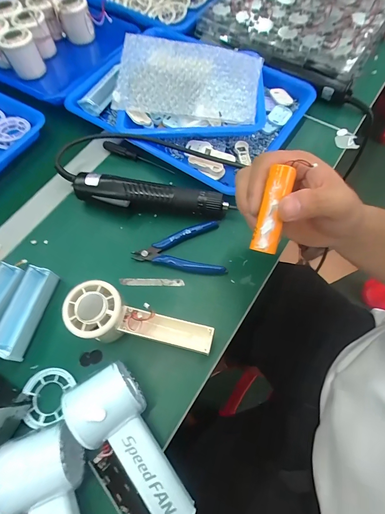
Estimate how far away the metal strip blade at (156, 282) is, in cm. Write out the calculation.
Opposite edges: (119, 282), (184, 283)
Actual size parallel to the image plane: about 8.1 cm
Size in pixels = sqrt((184 - 119)^2 + (283 - 282)^2) = 65 px
Focal length: about 280 px
Depth = focal length * actual size / size in pixels = 280 * 8.1 / 65 = 34.9 cm
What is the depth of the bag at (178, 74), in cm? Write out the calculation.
Opposite edges: (118, 72), (257, 91)
Actual size parallel to the image plane: about 22.0 cm
Size in pixels = sqrt((257 - 118)^2 + (91 - 72)^2) = 140 px
Depth = focal length * actual size / size in pixels = 280 * 22.0 / 140 = 44.0 cm
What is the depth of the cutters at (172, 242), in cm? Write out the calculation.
Opposite edges: (132, 253), (227, 272)
Actual size parallel to the image plane: about 12.4 cm
Size in pixels = sqrt((227 - 132)^2 + (272 - 253)^2) = 97 px
Depth = focal length * actual size / size in pixels = 280 * 12.4 / 97 = 35.8 cm
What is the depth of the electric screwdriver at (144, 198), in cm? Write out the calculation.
Opposite edges: (72, 183), (235, 209)
Actual size parallel to the image plane: about 22.1 cm
Size in pixels = sqrt((235 - 72)^2 + (209 - 183)^2) = 165 px
Depth = focal length * actual size / size in pixels = 280 * 22.1 / 165 = 37.5 cm
